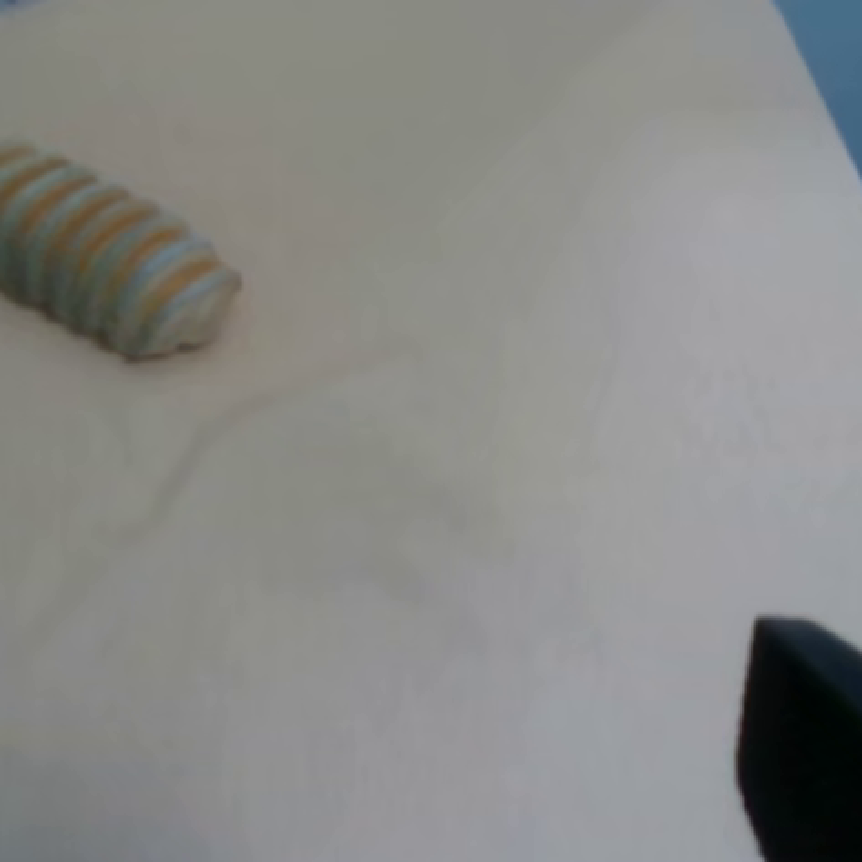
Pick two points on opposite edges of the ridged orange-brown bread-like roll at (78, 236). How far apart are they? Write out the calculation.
Real span ≈ 5.7 cm
Edges: (42, 307), (106, 182)
Span in pixels = √((106 - 42)² + (307 - 182)²) = 140 px
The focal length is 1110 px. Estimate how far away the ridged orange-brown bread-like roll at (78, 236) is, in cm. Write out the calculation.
Depth = focal length × real span / span in pixels = 1110 × 5.7 / 140 = 45.2 cm
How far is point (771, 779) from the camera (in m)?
0.124
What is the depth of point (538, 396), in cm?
45.6
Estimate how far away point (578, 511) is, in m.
0.427
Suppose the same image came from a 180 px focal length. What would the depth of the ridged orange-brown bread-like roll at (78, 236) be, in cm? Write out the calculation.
Depth = focal length × real span / span in pixels = 180 × 5.7 / 140 = 7.3 cm
